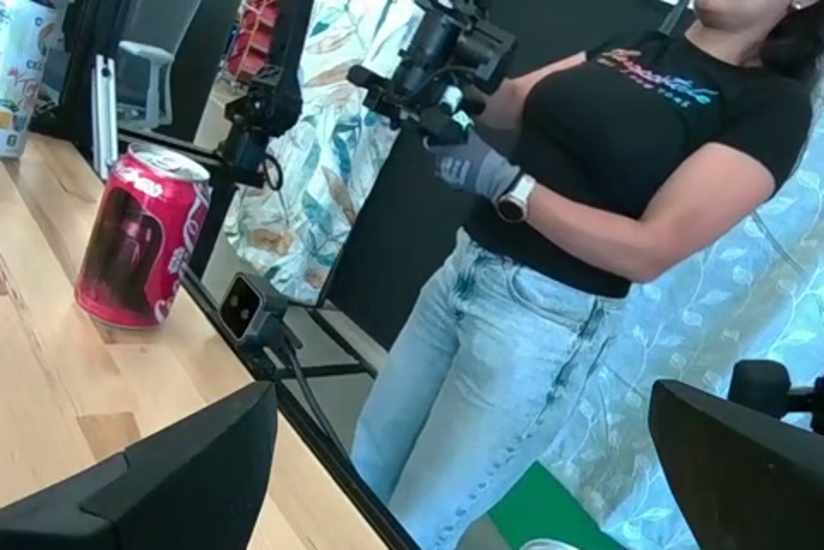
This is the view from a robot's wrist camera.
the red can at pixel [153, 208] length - 0.131 meters
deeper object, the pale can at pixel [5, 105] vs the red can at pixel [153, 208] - the pale can
